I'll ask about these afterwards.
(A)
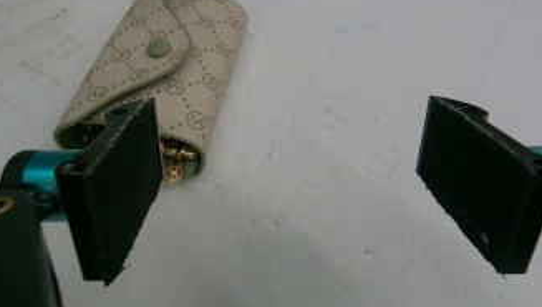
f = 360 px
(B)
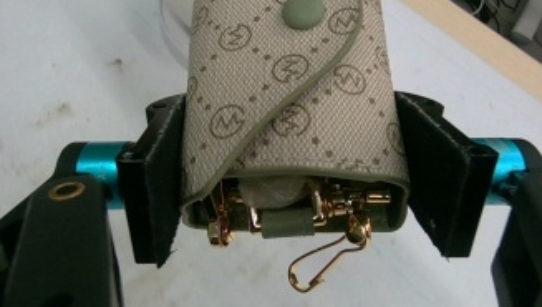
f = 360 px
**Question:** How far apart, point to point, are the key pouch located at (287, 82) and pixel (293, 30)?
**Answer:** around 16 mm

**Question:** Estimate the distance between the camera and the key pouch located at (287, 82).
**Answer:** around 94 mm

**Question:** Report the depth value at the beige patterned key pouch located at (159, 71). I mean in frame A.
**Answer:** around 147 mm

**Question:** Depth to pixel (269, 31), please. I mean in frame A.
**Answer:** around 219 mm

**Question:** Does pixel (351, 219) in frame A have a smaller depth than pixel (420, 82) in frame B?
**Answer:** yes

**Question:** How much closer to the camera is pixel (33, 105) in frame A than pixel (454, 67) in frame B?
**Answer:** 139 mm

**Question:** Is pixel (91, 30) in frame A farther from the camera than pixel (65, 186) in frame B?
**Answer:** yes

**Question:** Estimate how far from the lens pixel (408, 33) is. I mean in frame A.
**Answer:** around 234 mm

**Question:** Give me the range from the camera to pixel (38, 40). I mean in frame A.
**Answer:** around 193 mm

